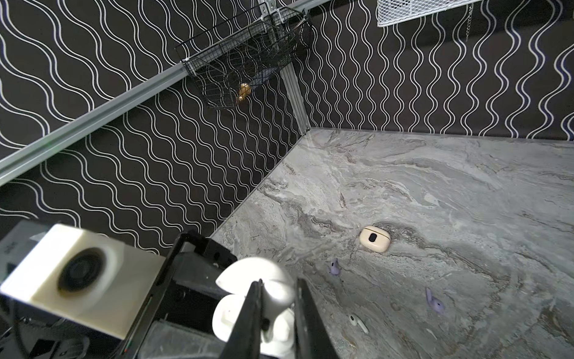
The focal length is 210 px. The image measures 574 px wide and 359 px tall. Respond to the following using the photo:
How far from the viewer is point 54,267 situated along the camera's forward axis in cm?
8.3

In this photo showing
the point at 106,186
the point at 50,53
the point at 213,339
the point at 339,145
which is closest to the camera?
the point at 213,339

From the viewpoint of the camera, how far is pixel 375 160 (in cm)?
60.2

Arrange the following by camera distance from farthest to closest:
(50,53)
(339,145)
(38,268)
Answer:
(339,145) → (50,53) → (38,268)

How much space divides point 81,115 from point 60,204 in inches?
6.87

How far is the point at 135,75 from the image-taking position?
44.2 cm

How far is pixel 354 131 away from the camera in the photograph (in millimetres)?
753

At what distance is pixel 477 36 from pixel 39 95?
883 mm

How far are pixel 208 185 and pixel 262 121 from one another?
0.29 metres

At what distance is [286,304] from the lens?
100 millimetres

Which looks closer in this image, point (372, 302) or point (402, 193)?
point (372, 302)

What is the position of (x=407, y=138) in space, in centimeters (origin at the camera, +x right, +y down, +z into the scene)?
(35.4, -11.4, 62.3)

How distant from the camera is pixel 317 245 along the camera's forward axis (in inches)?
18.71

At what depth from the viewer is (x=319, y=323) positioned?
2.72 inches

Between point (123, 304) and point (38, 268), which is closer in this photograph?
point (38, 268)

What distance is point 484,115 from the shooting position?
1.759 ft

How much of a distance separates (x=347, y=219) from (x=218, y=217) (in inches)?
16.55

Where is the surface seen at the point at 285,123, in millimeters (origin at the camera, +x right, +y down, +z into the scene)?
(-12, -216, 844)

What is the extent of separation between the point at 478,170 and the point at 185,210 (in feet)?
2.44

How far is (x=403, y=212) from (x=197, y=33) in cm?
65.6

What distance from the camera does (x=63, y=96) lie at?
36.6cm

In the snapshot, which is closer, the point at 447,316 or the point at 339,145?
the point at 447,316

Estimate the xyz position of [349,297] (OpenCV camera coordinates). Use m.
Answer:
(0.112, 0.199, 0.379)
